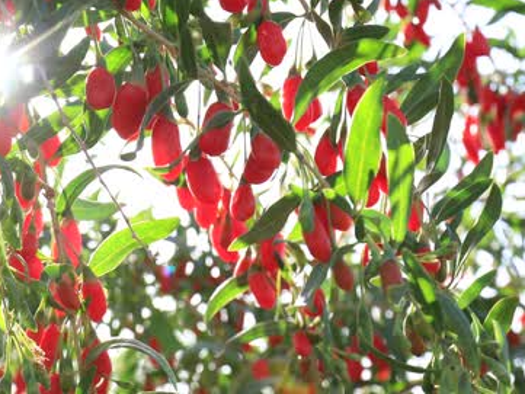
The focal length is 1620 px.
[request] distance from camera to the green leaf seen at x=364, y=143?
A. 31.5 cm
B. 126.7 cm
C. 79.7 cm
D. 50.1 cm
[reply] D
